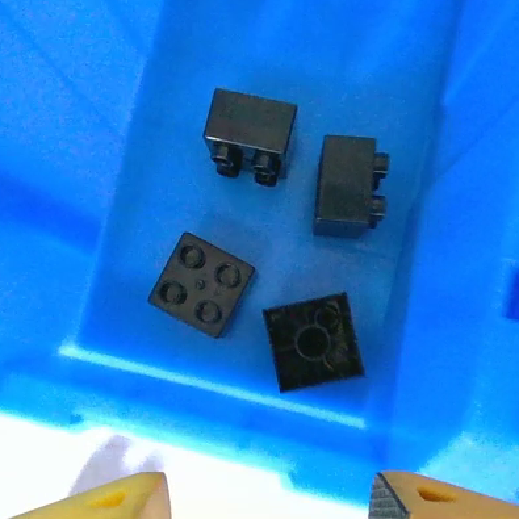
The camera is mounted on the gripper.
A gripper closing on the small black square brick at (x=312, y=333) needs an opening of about 3.1 cm.
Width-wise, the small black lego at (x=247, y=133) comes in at 3.1 cm.
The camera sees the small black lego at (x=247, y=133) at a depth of 18.8 cm.
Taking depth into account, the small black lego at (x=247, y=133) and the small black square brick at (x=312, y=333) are 7.8 cm apart.
